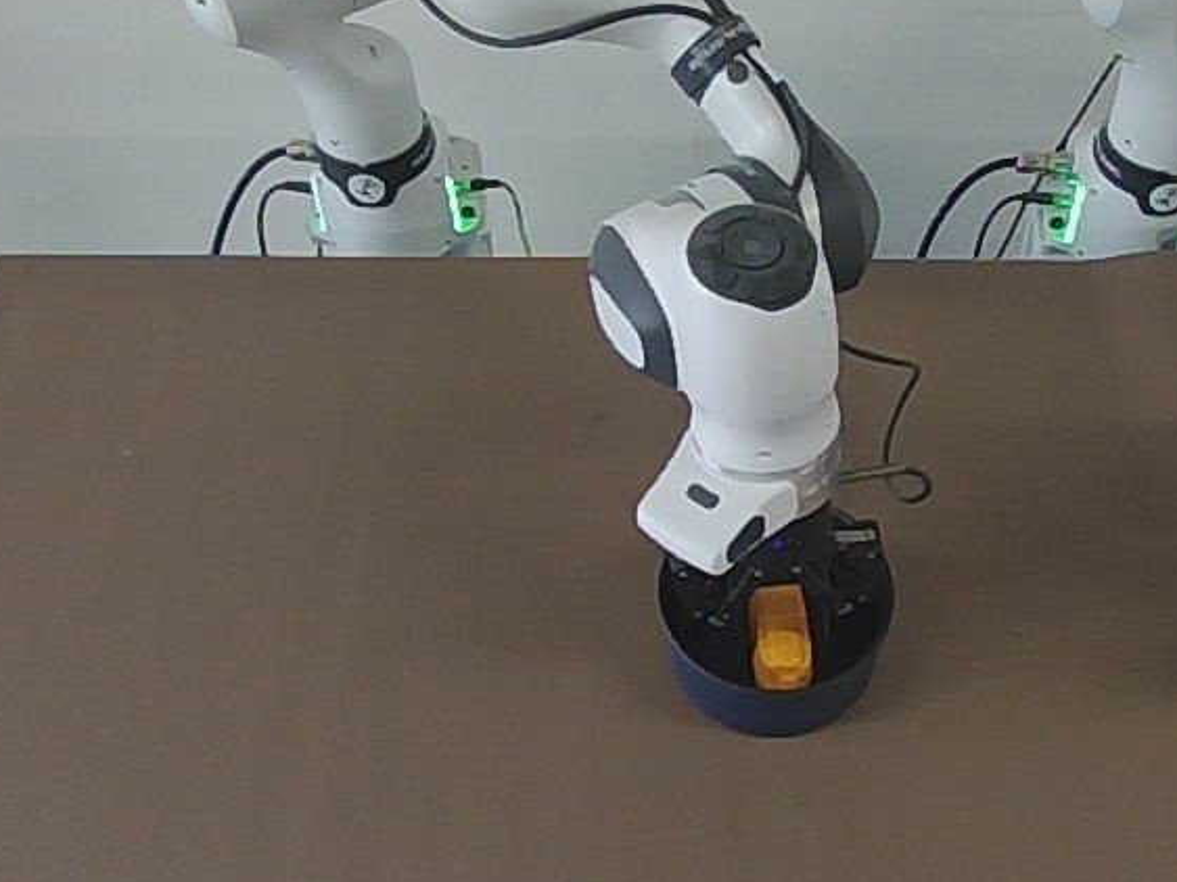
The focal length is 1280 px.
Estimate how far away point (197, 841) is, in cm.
89.6
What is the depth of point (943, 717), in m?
0.959
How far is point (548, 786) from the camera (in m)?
0.923
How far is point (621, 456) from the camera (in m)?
1.102
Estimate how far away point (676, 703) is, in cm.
96.3
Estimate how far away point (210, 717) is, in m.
0.950
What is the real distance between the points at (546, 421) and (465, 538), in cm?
13.6
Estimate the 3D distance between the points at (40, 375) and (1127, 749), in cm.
97.4
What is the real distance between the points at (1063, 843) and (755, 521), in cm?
35.7
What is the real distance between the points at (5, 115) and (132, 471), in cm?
107.8
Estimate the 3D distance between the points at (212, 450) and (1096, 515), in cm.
75.3
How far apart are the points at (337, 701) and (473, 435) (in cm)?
26.4
